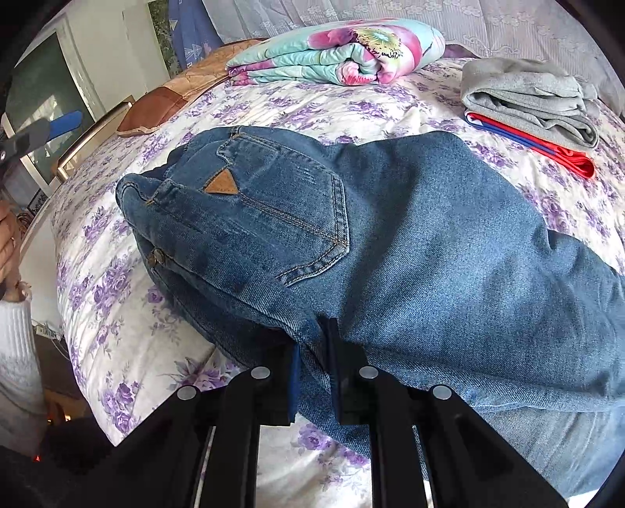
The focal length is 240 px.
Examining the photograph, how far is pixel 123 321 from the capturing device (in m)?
0.136

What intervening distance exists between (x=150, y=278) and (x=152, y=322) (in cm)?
3.7

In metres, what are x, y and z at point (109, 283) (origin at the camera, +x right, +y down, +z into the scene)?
(-0.192, 0.016, 0.164)

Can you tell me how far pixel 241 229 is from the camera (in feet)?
0.447

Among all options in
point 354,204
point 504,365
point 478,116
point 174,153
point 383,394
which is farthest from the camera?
point 478,116

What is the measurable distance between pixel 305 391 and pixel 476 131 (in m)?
0.342

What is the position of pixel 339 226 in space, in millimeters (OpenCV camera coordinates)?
(15, -24, 140)

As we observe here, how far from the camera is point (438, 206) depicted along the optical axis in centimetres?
12.1

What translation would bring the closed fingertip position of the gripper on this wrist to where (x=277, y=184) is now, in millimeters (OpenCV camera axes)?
(-26, -91, 24)

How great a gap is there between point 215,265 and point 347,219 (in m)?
0.080

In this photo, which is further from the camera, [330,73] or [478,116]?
[330,73]

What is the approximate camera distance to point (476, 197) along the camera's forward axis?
0.116 m

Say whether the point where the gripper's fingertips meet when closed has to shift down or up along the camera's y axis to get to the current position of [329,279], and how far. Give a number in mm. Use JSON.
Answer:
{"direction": "up", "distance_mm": 30}

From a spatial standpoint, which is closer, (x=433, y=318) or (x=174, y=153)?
(x=433, y=318)

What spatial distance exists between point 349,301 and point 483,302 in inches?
3.00

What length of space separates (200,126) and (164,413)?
412mm

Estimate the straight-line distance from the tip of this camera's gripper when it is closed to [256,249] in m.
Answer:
0.057

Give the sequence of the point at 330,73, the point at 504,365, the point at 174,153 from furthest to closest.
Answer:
the point at 330,73, the point at 174,153, the point at 504,365

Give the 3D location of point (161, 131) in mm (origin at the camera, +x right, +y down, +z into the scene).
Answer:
(-316, -282, 368)

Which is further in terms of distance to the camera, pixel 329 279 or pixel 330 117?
pixel 330 117

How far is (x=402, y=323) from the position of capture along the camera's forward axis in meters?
0.110

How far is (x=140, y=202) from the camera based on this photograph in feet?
0.410

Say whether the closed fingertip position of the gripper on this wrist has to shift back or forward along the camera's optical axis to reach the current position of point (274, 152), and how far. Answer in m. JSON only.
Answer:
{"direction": "forward", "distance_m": 0.037}

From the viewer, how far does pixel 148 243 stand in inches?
5.42

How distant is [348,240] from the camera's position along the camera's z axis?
13.7 cm

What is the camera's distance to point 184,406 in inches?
2.19

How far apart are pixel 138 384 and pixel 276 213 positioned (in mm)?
146
